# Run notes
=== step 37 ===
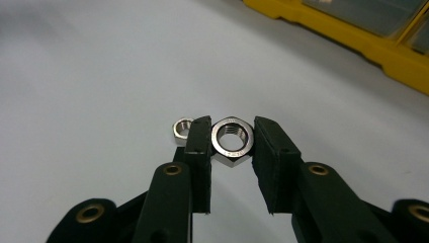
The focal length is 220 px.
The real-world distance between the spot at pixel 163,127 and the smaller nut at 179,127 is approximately 16mm.
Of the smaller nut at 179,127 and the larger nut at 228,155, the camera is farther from the smaller nut.
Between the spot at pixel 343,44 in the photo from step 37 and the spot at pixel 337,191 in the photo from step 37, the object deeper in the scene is the spot at pixel 343,44 in the photo from step 37.
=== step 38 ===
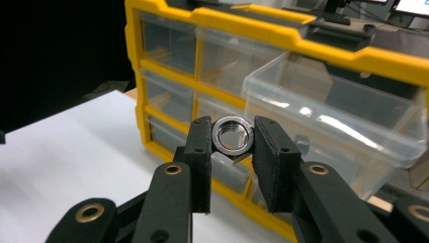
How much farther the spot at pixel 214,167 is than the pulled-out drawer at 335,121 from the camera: 258mm.
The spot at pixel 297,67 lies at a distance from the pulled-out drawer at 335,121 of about 90mm.
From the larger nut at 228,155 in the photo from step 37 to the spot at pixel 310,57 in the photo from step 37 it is 192mm.
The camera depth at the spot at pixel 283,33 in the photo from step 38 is 223mm.
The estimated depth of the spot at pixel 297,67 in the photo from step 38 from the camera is 214mm.
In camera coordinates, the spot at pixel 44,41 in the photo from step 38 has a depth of 1219mm.
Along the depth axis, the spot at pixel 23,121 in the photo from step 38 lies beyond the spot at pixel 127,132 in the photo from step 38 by 783mm.
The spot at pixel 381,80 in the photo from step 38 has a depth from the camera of 201mm.
